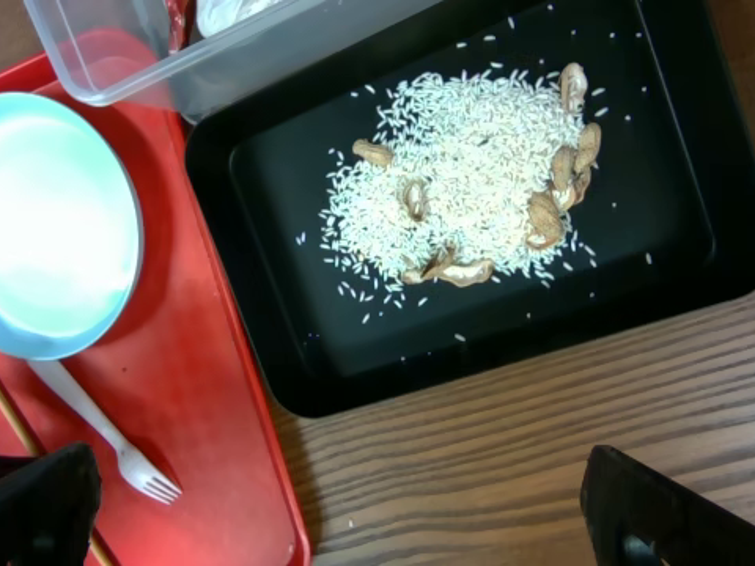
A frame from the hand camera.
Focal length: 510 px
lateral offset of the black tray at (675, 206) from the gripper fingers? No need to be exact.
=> right: 0.18 m
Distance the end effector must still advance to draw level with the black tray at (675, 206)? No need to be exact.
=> 0.19 m
